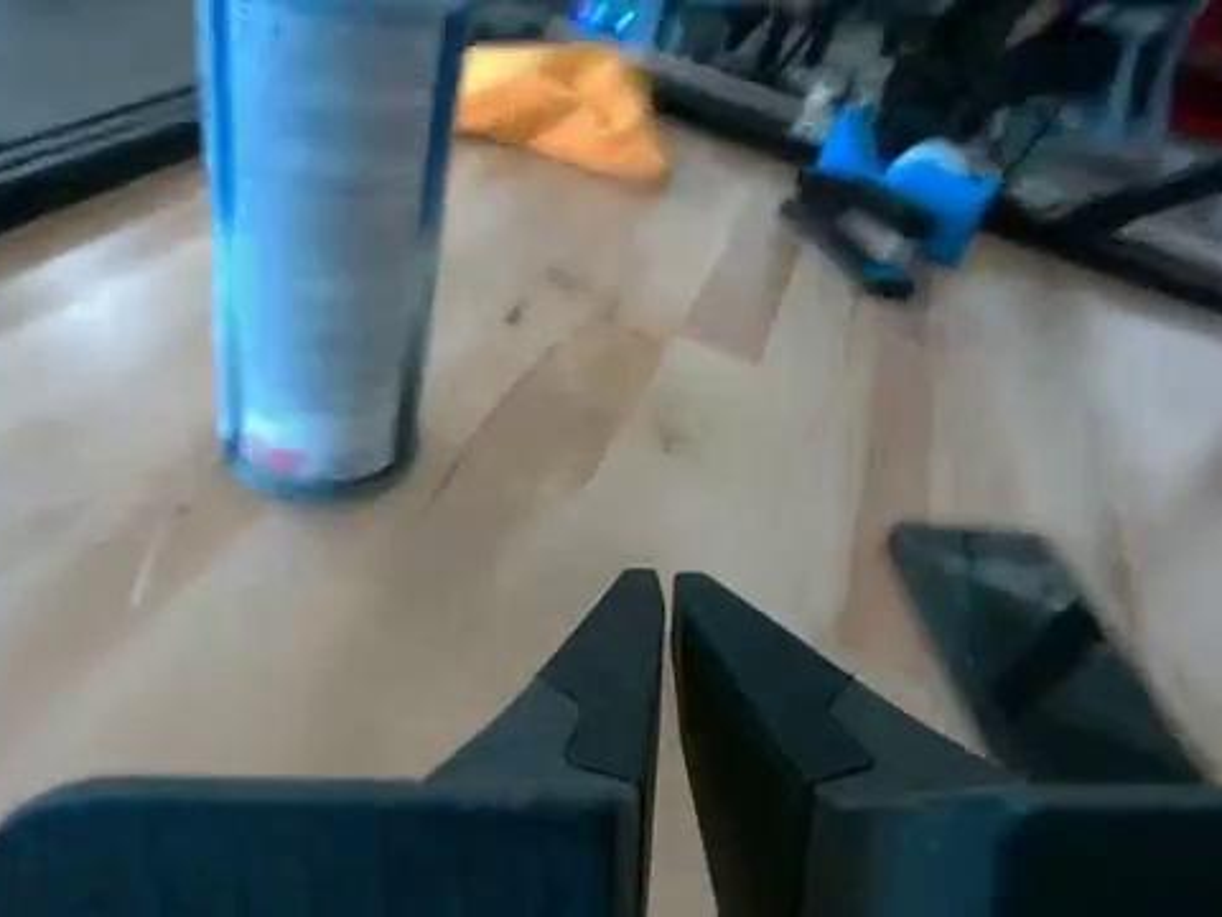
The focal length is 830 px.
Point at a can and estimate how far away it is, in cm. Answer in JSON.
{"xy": [327, 72], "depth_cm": 19.1}
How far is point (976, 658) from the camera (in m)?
0.287
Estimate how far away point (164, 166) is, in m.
0.428
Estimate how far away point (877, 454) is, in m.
0.376
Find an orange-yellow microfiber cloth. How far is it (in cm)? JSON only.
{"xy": [553, 98], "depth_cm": 55.8}
